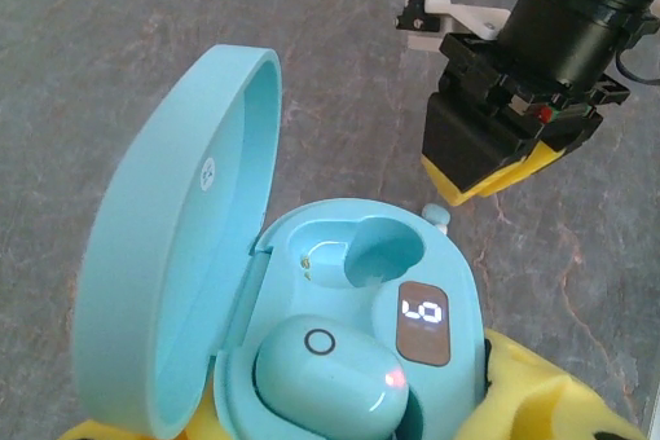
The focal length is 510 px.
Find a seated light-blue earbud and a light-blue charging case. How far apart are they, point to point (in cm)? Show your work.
Seated light-blue earbud: at (325, 375), depth ≈ 6.6 cm
Light-blue charging case: at (184, 287), depth ≈ 7.6 cm
Gap across the image ≈ 2.3 cm
Depth gap = 7.6 − 6.6 = 1.0 cm
Total distance = √(gap across the image² + depth gap²) = √(2.3² + 1.0²) = 2.5 cm
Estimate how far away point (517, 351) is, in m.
0.08
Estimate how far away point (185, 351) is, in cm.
7.2
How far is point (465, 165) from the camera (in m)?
0.28
